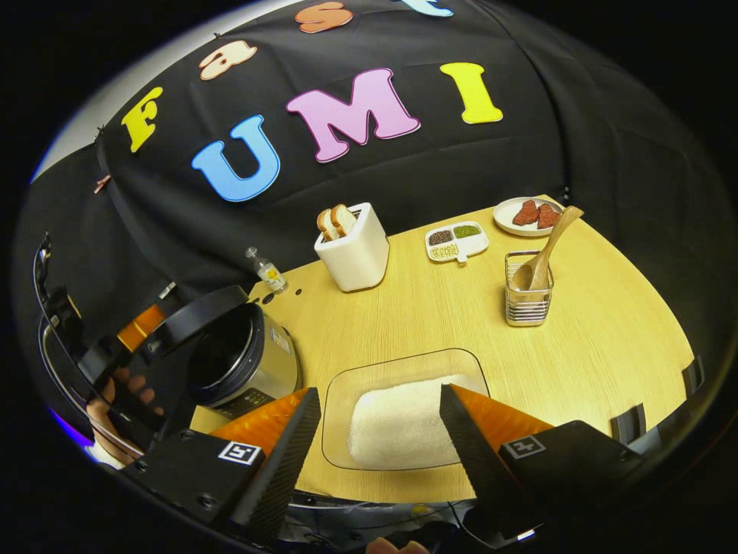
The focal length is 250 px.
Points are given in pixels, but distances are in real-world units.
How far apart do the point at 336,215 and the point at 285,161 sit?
14.02 inches

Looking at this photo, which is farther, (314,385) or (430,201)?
(430,201)

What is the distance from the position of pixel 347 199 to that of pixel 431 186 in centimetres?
28.2

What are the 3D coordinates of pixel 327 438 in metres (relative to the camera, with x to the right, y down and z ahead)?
(-0.070, 0.292, 0.310)

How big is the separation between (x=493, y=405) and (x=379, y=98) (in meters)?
0.825

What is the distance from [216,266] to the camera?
91.5 centimetres

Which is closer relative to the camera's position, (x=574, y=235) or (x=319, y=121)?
(x=574, y=235)

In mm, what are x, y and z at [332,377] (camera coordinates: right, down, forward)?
(-70, 215, 427)

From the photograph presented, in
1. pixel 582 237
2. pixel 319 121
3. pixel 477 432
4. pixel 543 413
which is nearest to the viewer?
pixel 477 432

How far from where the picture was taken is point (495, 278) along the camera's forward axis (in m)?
0.451

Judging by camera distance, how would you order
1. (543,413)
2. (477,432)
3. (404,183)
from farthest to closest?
(404,183), (543,413), (477,432)

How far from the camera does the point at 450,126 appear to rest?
0.606 metres

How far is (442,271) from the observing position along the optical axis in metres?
0.541

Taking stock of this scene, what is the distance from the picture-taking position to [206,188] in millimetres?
702

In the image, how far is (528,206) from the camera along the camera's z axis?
545 millimetres

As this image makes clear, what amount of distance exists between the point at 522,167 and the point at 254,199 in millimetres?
960

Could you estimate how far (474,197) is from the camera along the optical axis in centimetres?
76.2

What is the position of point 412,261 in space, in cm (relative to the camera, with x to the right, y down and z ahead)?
(11.0, -4.3, 61.7)

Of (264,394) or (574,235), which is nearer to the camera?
(264,394)

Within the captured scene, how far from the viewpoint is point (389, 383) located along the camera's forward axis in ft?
1.186

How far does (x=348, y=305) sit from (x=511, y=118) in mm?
867

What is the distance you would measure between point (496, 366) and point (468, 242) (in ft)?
1.165

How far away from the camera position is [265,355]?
0.355 metres
